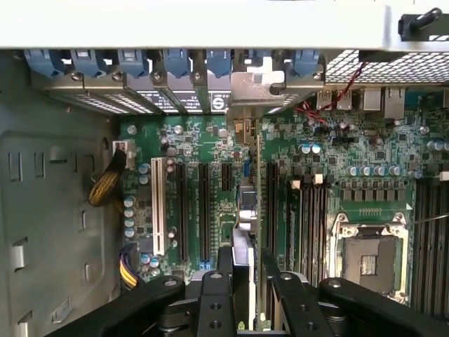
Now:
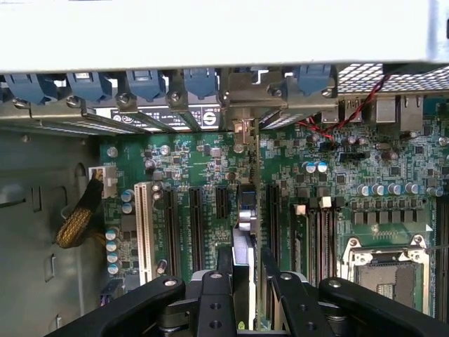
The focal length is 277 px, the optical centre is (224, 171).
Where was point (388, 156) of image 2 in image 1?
[375, 141]
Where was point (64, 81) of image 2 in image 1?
[111, 59]
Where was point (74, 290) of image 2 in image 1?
[98, 246]
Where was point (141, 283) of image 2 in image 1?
[154, 246]
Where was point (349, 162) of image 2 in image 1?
[340, 146]
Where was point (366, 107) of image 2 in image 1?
[356, 97]
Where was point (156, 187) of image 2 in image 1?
[169, 161]
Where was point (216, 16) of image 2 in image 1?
[236, 13]
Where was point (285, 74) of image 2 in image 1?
[284, 61]
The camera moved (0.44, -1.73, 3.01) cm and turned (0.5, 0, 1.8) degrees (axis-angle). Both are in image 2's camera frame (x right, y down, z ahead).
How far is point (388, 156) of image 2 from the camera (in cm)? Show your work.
Match in image 1: (375, 141)
Lens distortion: small
Without the rotation = (375, 141) rotated by (-0.5, 0, -1.8) degrees = (374, 139)
Shift in y = 139 − 156 = -17 px
Pixels from centre = 139 − 171 = -32 px
Depth = (focal length × move down − pixels from centre × move ahead) / shift = (277 × (-1.73) − (-32) × 3.01) / (-17) = (-479.21 − (-96.32)) / (-17) = -382.89 / (-17) = 22.5 cm
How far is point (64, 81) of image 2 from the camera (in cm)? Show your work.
Match in image 1: (111, 59)
Lens distortion: small
Without the rotation = (111, 59) rotated by (-0.5, 0, -1.8) degrees = (108, 65)
Shift in x = 108 − 64 = 44 px
Pixels from centre = 108 − 224 = -116 px
Depth = (focal length × move right − pixels from centre × move ahead) / shift = (277 × 0.44 − (-116) × 3.01) / 44 = (121.88 − (-349.16)) / 44 = 471.04 / 44 = 10.7 cm
